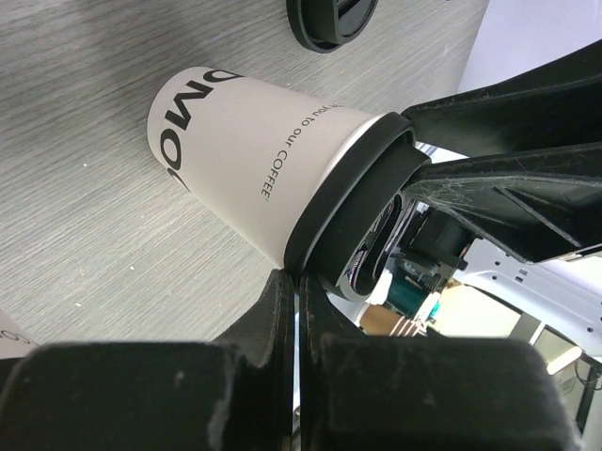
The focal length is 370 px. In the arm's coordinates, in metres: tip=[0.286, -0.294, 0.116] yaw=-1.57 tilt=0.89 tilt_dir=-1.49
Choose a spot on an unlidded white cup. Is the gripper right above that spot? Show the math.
Unlidded white cup: at (249, 145)
Spot straight below the gripper: (229, 230)
Gap right in the picture ~ 0.016 m
Gap up in the picture ~ 0.038 m
Picture right, in the arm's axes = (cos(yaw), sin(yaw)) = (cos(-1.57), sin(-1.57)) = (0.001, -1.000)
Picture up, in the arm's axes = (-sin(yaw), cos(yaw)) = (1.000, 0.001)
Move = gap right * picture right + gap up * picture up = 0.016 * (0.001, -1.000) + 0.038 * (1.000, 0.001) = (0.038, -0.016) m
Goal = tip + move = (0.286, -0.294) + (0.038, -0.016) = (0.324, -0.310) m
Length of the move = sqrt(0.038**2 + (-0.016)**2) = 0.041 m
Lined up (within 0.02 m)? 0.041 >= 0.02, so no
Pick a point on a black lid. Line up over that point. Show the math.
Black lid: at (323, 23)
Spot straight below the gripper: (229, 230)
Gap right in the picture ~ 0.134 m
Gap up in the picture ~ 0.043 m
Picture right, in the arm's axes = (cos(yaw), sin(yaw)) = (cos(-1.57), sin(-1.57)) = (0.001, -1.000)
Picture up, in the arm's axes = (-sin(yaw), cos(yaw)) = (1.000, 0.001)
Move = gap right * picture right + gap up * picture up = 0.134 * (0.001, -1.000) + 0.043 * (1.000, 0.001) = (0.043, -0.134) m
Goal = tip + move = (0.286, -0.294) + (0.043, -0.134) = (0.329, -0.428) m
Length of the move = sqrt(0.043**2 + (-0.134)**2) = 0.141 m
Lined up to begin with (within 0.02 m)? 0.141 >= 0.02, so no
